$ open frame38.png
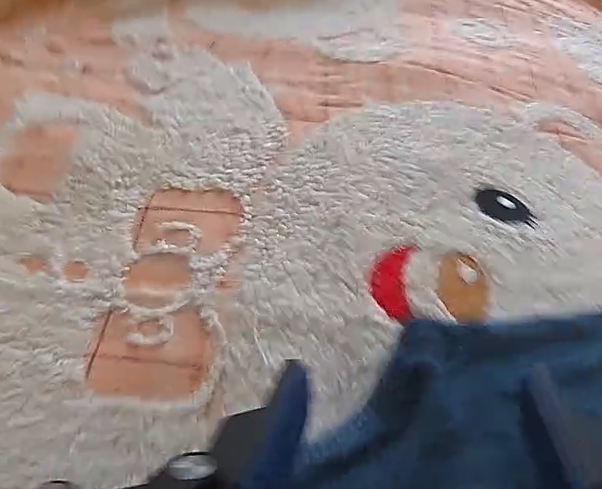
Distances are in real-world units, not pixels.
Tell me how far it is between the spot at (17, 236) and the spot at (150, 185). 69 millimetres
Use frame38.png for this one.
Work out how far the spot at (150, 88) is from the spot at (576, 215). 258 millimetres
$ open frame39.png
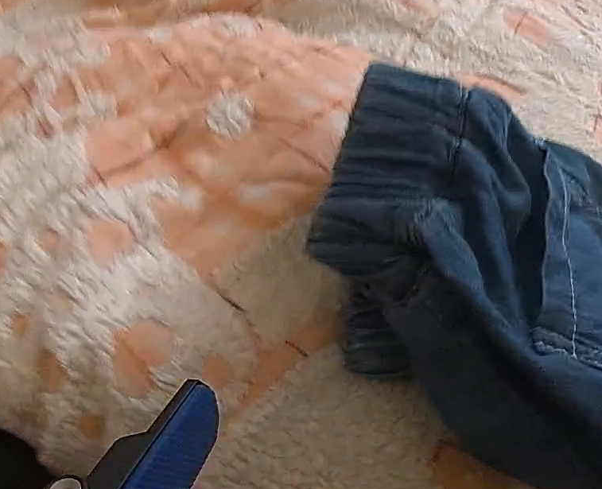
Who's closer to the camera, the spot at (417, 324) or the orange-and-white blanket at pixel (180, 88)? The spot at (417, 324)
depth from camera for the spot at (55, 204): 168 millimetres
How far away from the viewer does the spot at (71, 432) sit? 131 millimetres
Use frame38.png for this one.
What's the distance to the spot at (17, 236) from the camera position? 196 millimetres
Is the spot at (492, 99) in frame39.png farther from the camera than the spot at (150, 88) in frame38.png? Nope
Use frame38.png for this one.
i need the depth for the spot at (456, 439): 134 millimetres
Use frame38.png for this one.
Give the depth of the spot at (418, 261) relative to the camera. 205 millimetres
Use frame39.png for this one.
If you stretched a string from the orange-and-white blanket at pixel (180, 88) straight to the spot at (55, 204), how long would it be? 89 millimetres
